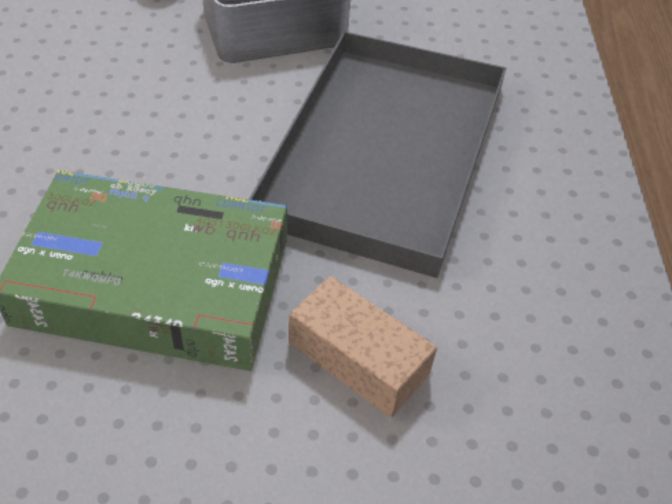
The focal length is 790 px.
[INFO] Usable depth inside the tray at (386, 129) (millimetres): 19
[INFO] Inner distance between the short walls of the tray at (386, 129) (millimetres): 208
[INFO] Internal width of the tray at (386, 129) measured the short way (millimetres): 133
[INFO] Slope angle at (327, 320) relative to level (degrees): 0
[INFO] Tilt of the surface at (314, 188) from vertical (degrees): 90
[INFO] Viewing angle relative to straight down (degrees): 40
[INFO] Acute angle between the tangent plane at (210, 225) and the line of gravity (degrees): 90
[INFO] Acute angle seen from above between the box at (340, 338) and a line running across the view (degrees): 39
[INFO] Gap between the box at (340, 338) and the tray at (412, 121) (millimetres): 47
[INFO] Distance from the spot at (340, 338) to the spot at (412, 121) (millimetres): 237
